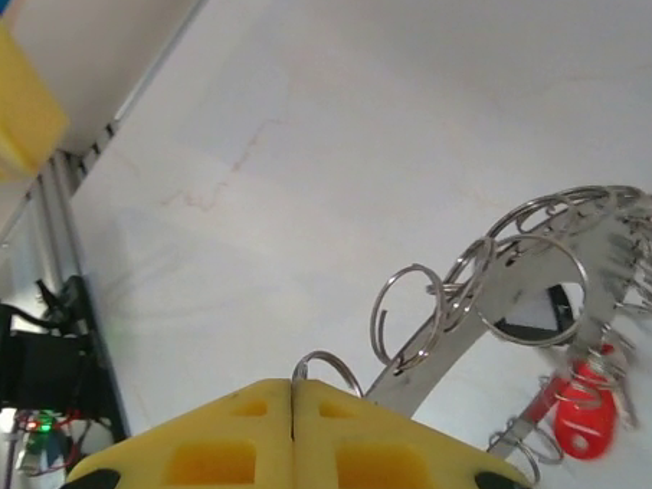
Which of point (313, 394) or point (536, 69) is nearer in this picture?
point (313, 394)

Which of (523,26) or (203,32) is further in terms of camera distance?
(203,32)

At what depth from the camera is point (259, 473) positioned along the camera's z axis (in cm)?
6.5

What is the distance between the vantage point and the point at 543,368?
0.26m

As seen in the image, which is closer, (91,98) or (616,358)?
(616,358)

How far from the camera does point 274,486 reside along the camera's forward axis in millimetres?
63

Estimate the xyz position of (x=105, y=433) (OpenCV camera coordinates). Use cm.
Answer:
(-17.3, 14.8, 44.1)

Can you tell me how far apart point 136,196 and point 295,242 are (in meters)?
0.22

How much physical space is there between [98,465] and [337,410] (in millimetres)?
33

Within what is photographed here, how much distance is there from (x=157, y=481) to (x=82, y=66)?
652 mm

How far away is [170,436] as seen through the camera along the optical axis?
0.07 metres

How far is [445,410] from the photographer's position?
11.01 inches

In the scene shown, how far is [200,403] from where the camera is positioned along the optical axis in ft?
1.27

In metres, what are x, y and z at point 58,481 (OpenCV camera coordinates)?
(-0.227, 0.200, 0.475)

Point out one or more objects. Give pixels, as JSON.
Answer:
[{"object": "keyring", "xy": [551, 263]}]

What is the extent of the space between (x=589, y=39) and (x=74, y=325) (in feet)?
1.51

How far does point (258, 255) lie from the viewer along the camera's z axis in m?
0.39

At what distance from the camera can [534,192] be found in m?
0.28
